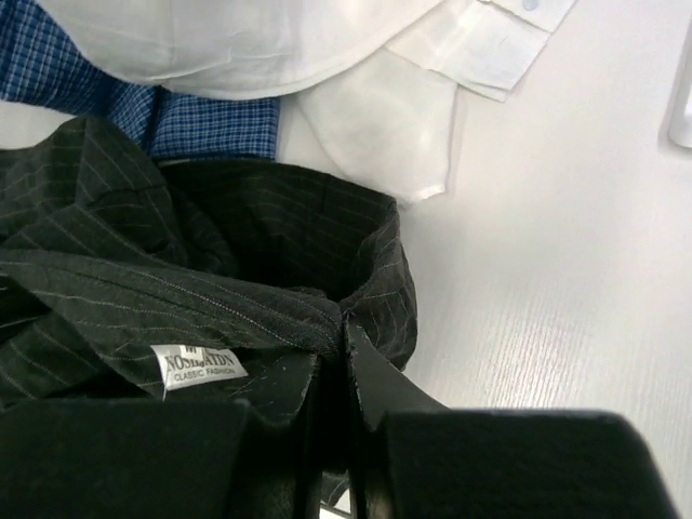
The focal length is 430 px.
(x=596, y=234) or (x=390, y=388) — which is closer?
(x=390, y=388)

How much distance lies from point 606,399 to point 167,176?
36.2cm

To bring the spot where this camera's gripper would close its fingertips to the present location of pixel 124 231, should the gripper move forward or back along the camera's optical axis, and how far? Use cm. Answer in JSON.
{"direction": "forward", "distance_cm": 8.6}

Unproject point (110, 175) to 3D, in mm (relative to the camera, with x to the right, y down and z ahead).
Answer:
(-143, -53, 255)

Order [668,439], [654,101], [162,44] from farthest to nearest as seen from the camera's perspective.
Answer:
1. [654,101]
2. [668,439]
3. [162,44]

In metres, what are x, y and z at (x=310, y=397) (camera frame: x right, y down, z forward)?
(-0.007, 0.026, 0.082)

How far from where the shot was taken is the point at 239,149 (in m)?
0.347

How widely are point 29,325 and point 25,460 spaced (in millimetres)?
192

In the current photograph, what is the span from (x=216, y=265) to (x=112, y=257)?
4.05 inches

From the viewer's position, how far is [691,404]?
27.4 cm

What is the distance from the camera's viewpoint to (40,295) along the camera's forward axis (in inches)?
6.34

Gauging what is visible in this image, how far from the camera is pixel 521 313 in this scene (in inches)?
11.89

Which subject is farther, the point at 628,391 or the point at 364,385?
the point at 628,391

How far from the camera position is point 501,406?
0.976ft

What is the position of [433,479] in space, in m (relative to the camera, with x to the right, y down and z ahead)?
(0.006, 0.016, 0.030)

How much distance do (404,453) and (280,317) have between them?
0.304 feet

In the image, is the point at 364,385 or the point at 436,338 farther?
the point at 436,338

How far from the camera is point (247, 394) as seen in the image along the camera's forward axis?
8.1cm

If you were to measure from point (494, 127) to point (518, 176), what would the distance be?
4.3 centimetres

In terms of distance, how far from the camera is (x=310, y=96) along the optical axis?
345 mm

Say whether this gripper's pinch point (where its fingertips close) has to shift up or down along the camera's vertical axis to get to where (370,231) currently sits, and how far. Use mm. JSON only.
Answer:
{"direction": "up", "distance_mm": 42}

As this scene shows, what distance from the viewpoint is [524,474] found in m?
0.031

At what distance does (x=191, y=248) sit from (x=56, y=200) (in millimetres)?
99

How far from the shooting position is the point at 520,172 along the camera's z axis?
1.030 ft

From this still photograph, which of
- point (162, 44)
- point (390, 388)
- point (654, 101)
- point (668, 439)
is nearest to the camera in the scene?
point (390, 388)

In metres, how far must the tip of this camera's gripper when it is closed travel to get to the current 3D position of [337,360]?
0.037

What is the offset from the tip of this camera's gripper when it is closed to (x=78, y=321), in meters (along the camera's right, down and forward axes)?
(-0.096, 0.002, 0.007)
